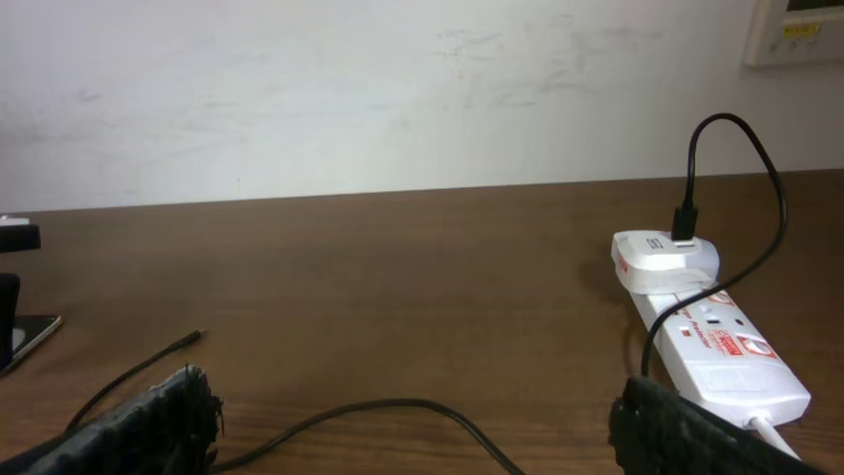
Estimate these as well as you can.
Q1. Are my fingertips within 12 cm of the white adapter seen at x=663, y=265? True or false?
A1. false

